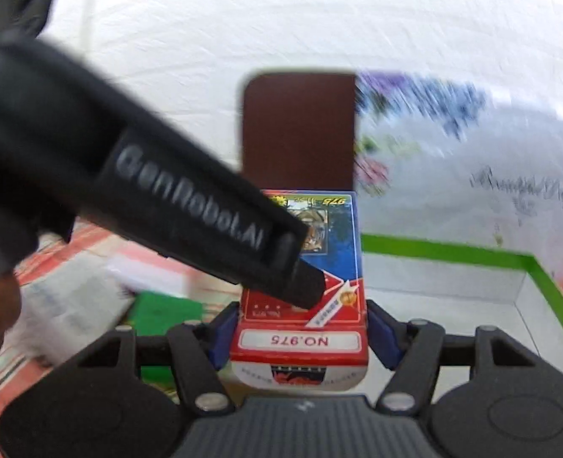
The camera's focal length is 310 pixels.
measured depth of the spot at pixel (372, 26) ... 0.333m
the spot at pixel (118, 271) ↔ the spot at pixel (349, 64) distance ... 0.366m
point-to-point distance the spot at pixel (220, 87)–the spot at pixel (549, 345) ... 0.490m
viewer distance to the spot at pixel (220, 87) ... 0.415m
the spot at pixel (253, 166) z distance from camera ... 0.427m
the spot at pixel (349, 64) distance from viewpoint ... 0.359m
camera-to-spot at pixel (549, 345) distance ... 0.174m
